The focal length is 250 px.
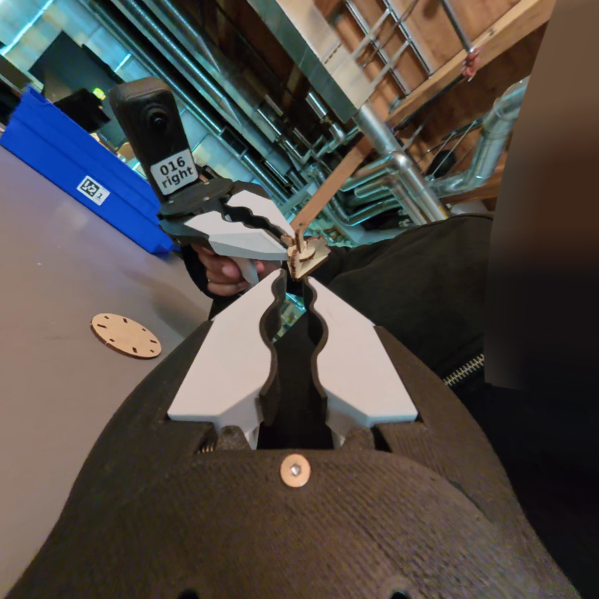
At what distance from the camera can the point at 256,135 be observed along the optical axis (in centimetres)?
492.3

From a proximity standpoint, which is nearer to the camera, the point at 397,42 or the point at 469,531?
the point at 469,531

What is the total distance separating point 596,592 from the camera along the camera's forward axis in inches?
4.51

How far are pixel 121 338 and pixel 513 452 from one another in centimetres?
27.7

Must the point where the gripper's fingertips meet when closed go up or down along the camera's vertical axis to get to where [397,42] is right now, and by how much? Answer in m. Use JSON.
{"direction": "up", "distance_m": 2.547}

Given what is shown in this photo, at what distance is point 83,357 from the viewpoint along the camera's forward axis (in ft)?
0.495

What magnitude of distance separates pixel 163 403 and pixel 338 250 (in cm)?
40.6

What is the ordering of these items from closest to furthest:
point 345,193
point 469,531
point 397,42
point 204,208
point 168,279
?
point 469,531 → point 204,208 → point 168,279 → point 397,42 → point 345,193

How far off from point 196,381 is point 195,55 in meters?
5.756

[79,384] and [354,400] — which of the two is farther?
[79,384]

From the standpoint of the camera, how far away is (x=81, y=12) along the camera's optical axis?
179.90 inches

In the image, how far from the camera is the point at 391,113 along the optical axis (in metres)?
2.856

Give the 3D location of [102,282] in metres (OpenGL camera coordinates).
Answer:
(-0.196, 0.017, -0.251)

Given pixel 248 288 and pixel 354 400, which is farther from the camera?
pixel 248 288

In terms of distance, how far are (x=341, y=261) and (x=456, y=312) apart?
23.1cm

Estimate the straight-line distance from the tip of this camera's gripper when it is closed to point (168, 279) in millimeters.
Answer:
349

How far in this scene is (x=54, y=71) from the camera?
13.480 ft

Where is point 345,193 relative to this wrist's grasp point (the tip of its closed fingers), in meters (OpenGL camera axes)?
(0.755, 1.740, -3.999)

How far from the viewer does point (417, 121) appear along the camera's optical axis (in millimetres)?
2926

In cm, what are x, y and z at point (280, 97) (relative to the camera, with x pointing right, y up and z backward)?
(-29.7, 323.0, -402.4)

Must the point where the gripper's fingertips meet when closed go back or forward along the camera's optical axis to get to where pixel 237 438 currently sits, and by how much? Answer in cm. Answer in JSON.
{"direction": "back", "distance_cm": 9.4}

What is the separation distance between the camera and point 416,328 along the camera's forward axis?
0.231 m

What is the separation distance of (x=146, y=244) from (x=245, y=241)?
40.3cm

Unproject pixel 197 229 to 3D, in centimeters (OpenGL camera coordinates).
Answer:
(-7.7, 5.3, -19.0)

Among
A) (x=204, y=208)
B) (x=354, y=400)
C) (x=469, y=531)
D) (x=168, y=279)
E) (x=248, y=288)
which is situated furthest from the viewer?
(x=168, y=279)

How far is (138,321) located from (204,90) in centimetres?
594.6

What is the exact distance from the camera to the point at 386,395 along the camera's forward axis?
0.069m
